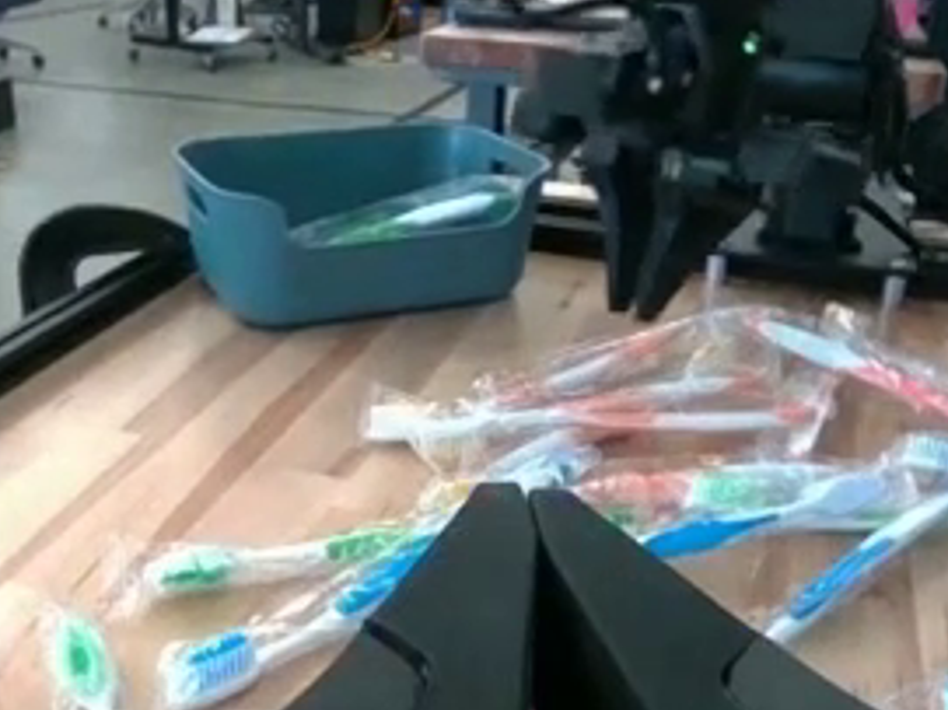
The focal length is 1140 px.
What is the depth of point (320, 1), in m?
5.425
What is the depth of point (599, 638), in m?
0.074
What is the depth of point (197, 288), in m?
0.690
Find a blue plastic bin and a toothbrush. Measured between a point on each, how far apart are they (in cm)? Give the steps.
Blue plastic bin: at (239, 225), depth ≈ 60.8 cm
Toothbrush: at (215, 669), depth ≈ 34.9 cm
Gap in the image plane ≈ 17.1 cm
Depth gap = 60.8 − 34.9 = 25.9 cm
Straight-line distance = √(gap in the image plane² + depth gap²) = √(17.1² + 25.9²) = 31.0 cm
